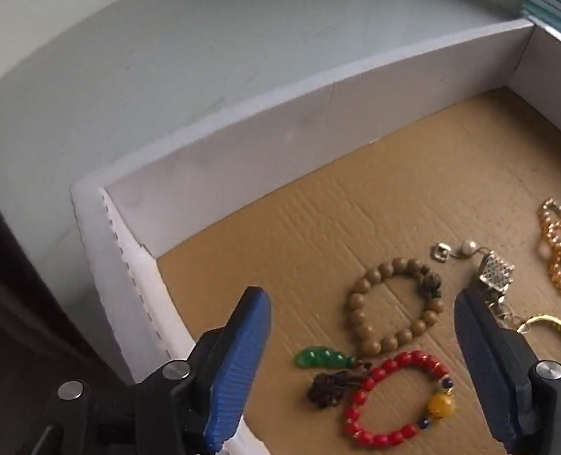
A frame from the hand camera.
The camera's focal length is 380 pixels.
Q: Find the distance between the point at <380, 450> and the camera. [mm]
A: 209 mm.
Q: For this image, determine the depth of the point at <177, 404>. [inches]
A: 3.1 in.
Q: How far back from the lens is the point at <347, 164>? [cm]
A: 33.2 cm.
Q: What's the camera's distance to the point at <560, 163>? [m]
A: 0.328 m.
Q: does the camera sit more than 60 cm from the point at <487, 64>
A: No.
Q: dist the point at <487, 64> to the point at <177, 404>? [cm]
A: 41.8 cm.
